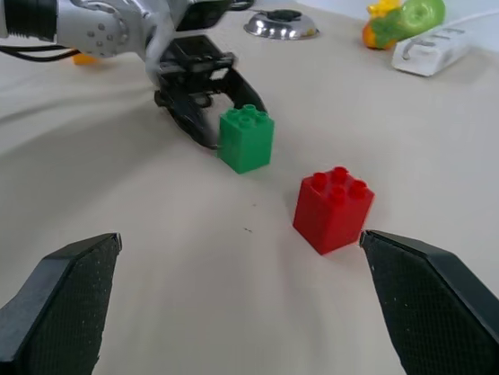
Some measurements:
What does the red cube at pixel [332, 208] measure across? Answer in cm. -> approx. 4.3 cm
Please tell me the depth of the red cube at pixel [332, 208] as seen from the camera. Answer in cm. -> approx. 20.4 cm
